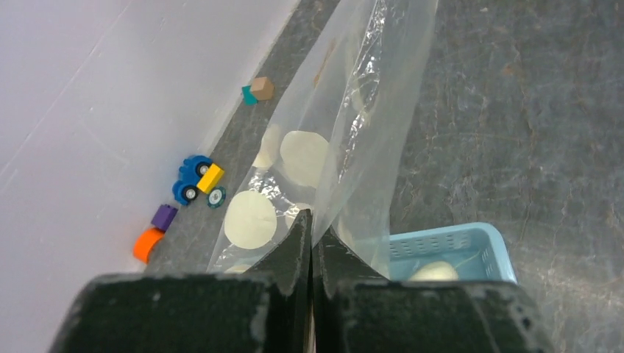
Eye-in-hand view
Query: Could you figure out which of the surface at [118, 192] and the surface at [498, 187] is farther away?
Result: The surface at [118, 192] is more distant.
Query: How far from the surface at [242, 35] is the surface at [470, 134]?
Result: About 0.460m, straight-line.
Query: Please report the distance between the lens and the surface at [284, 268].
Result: Looks like 0.081m.
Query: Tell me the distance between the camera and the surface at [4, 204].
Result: The depth is 0.401m.
